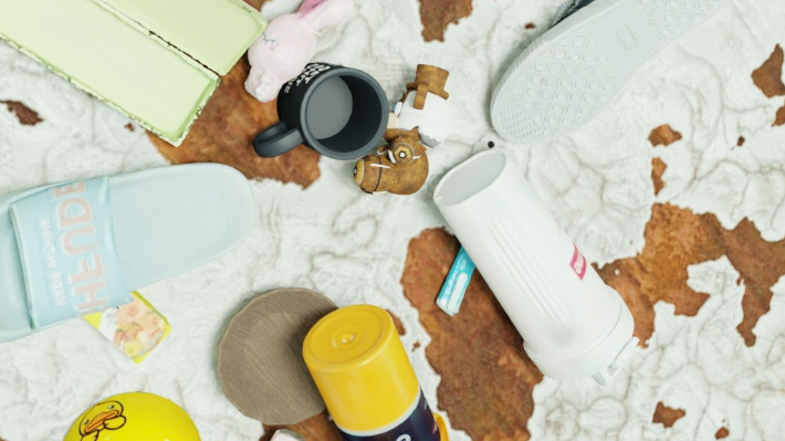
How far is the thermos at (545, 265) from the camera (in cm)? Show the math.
Opposite edges: (453, 167), (609, 374)
Real size parallel to the image plane ≈ 22.0 cm
Apparent size = √((609 - 453)² + (374 - 167)²) = 259 px
Focal length ≈ 1010 px
Depth = focal length × real size / apparent size = 1010 × 22.0 / 259 = 85.8 cm
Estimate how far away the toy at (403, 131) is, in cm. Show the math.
Opposite edges: (446, 70), (369, 193)
Real size parallel to the image plane ≈ 11.9 cm
Apparent size = √((446 - 369)² + (193 - 70)²) = 145 px
Depth = focal length × real size / apparent size = 1010 × 11.9 / 145 = 82.9 cm
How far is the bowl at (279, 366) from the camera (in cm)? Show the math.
Opposite edges: (280, 288), (280, 425)
Real size parallel to the image plane ≈ 11.5 cm
Apparent size = 425 - 288 = 137 px
Depth = focal length × real size / apparent size = 1010 × 11.5 / 137 = 84.8 cm
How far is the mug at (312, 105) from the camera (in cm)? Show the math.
Opposite edges: (253, 139), (382, 139)
Real size parallel to the image plane ≈ 10.3 cm
Apparent size = 382 - 253 = 129 px
Depth = focal length × real size / apparent size = 1010 × 10.3 / 129 = 80.6 cm
